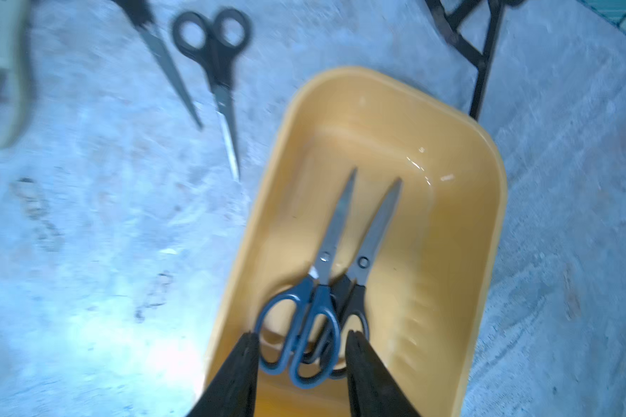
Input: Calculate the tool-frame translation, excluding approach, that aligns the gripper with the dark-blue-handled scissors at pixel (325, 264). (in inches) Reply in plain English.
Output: Move 0.9 in right and 1.6 in down.
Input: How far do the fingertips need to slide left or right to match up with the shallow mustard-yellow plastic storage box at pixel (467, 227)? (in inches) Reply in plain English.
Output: About 5.0 in right, I think.
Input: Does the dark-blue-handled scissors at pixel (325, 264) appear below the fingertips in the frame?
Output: No.
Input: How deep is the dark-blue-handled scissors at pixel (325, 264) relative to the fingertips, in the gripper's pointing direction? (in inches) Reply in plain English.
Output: 3.9 in in the pointing direction.
